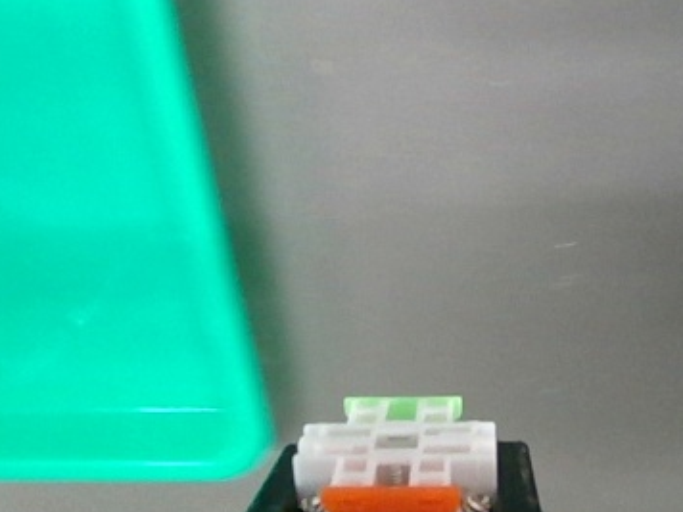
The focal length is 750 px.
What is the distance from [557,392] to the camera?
0.377 m

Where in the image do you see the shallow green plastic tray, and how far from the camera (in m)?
[25, 150], 0.352 m

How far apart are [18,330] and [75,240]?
0.072 m

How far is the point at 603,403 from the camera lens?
376 mm

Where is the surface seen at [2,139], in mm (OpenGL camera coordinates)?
(-148, 52, -351)

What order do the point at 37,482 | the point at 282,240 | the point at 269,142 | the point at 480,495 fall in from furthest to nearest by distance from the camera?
the point at 37,482 > the point at 282,240 > the point at 269,142 > the point at 480,495

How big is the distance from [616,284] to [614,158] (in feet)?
0.215

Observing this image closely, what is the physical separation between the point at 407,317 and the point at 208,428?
130 millimetres

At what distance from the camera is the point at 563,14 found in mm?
280

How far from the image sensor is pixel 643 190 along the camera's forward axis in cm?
31.1

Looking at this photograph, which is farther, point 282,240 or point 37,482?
point 37,482

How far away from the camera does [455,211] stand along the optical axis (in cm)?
33.3

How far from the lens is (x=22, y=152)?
13.92 inches

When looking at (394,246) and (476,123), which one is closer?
(476,123)

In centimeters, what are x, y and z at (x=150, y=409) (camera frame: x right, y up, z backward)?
(-10.2, -8.4, -42.8)

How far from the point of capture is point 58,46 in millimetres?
323

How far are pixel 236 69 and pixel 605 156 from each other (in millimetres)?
160

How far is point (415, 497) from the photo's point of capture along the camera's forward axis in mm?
129
